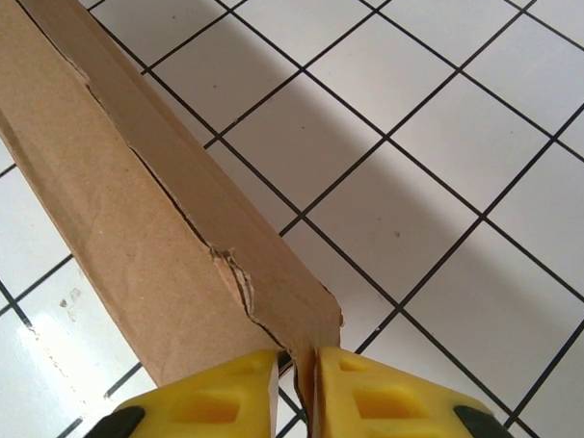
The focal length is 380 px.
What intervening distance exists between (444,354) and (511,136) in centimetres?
19.1

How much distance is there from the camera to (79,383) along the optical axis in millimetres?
255

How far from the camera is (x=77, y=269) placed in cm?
28.2

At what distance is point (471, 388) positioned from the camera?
0.253 metres

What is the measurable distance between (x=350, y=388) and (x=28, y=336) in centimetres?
28.4

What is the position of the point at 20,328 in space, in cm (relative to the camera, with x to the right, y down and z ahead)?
(-19.5, 7.9, 26.7)

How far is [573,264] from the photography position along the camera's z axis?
0.282 m

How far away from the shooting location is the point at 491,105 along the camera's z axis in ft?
1.086

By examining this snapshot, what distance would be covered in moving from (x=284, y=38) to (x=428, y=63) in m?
0.134

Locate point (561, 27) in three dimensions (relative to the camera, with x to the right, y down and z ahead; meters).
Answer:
(0.253, -0.180, 0.360)

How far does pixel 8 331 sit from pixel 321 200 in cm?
24.8

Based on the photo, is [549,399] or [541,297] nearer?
[549,399]

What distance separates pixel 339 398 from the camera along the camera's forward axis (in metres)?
0.065

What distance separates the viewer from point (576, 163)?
0.311 meters

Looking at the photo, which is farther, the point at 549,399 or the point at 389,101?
the point at 389,101

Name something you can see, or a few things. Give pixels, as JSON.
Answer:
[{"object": "paper box", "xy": [146, 233]}]

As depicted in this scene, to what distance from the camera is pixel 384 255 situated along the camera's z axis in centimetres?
28.6

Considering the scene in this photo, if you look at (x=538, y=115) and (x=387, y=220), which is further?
(x=538, y=115)
